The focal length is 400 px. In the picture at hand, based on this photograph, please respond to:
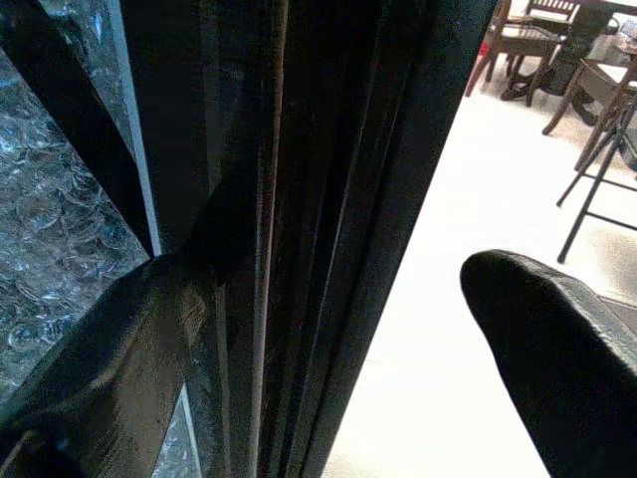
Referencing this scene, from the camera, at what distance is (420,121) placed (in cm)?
9.8

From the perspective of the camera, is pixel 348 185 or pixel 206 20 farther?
pixel 348 185

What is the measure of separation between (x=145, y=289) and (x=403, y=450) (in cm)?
90.1

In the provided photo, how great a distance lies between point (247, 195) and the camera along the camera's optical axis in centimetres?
8.7

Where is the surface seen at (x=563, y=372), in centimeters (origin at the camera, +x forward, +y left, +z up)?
(6.8, -4.2, -2.3)

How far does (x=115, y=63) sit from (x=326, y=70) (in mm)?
44

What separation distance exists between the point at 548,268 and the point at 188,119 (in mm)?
77

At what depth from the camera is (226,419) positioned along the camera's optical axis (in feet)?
0.526

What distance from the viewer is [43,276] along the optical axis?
107 millimetres

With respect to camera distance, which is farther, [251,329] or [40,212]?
[251,329]

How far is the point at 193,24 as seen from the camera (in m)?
0.065

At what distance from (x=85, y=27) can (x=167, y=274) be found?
5.0 centimetres

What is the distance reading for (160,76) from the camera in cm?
7.0

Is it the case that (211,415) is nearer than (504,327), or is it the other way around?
(504,327)

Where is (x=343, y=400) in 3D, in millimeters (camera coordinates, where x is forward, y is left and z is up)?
(221, -15, -91)

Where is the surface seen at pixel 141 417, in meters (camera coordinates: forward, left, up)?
(0.063, 0.028, -0.029)

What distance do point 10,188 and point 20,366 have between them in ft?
0.211

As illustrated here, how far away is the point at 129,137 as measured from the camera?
0.093 meters

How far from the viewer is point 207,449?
7.36 inches

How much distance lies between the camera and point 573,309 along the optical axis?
0.067 m

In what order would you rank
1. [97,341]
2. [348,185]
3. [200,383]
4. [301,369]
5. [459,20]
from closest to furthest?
[97,341] → [459,20] → [348,185] → [200,383] → [301,369]

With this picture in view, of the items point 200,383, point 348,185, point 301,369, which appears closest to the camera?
point 348,185

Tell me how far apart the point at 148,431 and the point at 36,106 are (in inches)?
2.73
